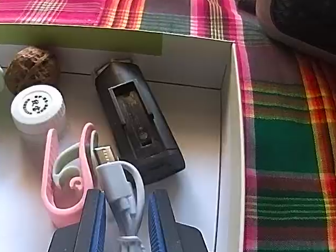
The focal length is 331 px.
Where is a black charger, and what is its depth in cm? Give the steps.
Location: (139, 122)
Edge pixels: (112, 132), (160, 109)
Apparent span = √((160 − 112)² + (132 − 109)²) = 53 px
Physical span ≈ 2.4 cm
Distance from the camera = focal length × physical span ÷ apparent span = 331 × 2.4 ÷ 53 = 15.0 cm
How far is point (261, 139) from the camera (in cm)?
16.3
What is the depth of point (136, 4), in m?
0.251
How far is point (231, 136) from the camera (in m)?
0.137
